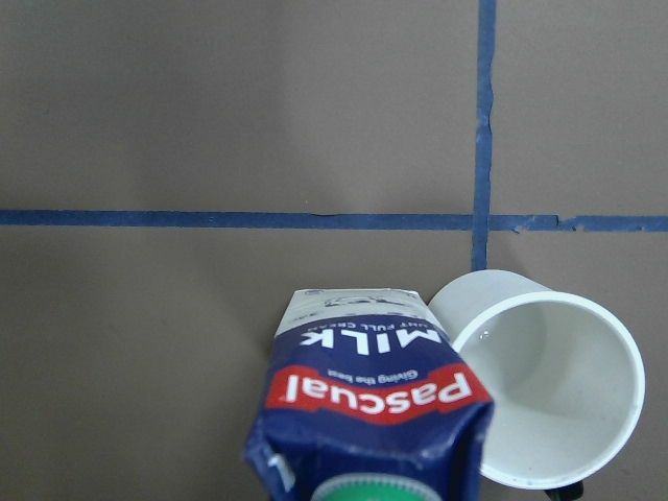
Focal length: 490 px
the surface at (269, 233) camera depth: 30.1 centimetres.
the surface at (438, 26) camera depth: 28.4 centimetres.
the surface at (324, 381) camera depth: 16.9 centimetres.
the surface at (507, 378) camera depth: 31.1 centimetres.
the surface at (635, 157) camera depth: 29.3 centimetres.
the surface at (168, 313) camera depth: 30.8 centimetres.
